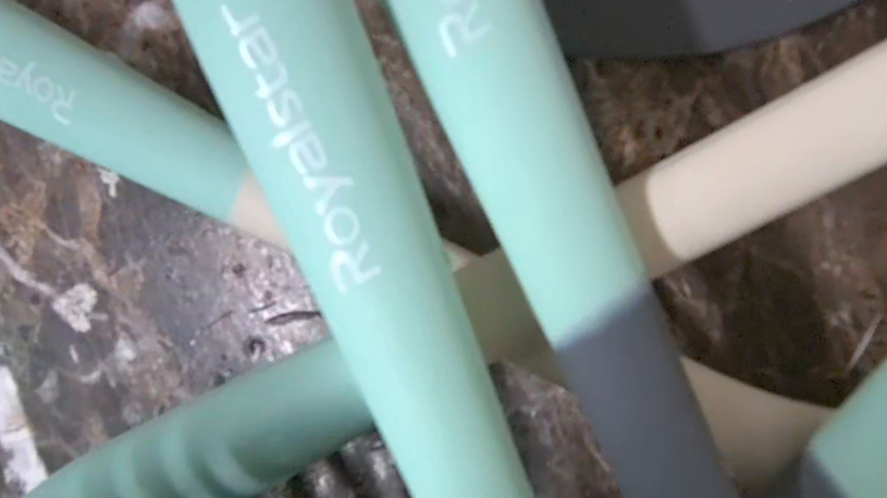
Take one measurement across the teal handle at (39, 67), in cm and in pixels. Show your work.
Actual size: about 1.9 cm
Endpoints: (10, 123), (61, 29)
Size in pixels = sqrt((61 - 10)^2 + (123 - 29)^2) = 107 px
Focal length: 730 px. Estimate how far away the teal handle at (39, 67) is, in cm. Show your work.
Distance = focal length * actual size / size in pixels = 730 * 1.9 / 107 = 13.0 cm
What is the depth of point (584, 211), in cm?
9.0
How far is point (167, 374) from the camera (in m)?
0.15
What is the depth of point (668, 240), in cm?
9.7
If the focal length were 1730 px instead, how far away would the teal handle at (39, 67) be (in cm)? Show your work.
Distance = focal length * actual size / size in pixels = 1730 * 1.9 / 107 = 30.7 cm
